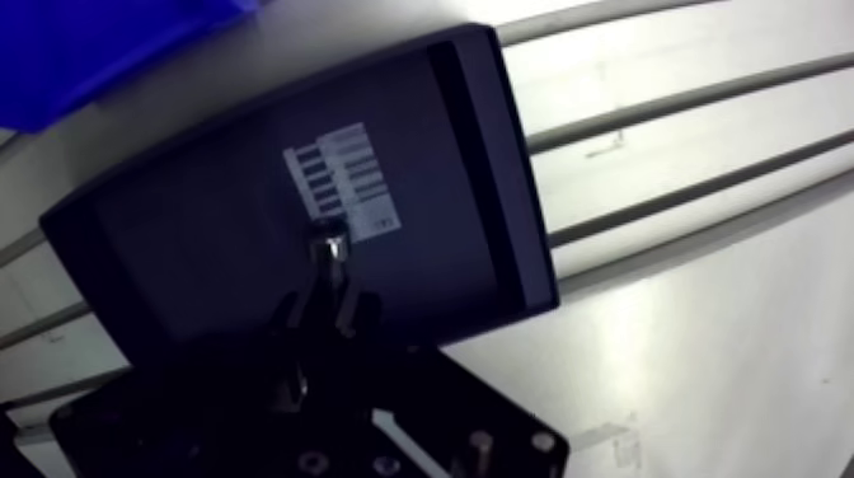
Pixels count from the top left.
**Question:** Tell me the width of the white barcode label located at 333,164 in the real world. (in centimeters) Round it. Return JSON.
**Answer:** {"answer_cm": 4}

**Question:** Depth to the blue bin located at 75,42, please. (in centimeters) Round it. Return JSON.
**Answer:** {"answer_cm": 16}

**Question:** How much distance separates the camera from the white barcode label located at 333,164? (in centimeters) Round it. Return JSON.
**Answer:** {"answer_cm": 20}

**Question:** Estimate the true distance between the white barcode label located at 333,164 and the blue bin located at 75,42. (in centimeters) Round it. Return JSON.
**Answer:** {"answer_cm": 13}

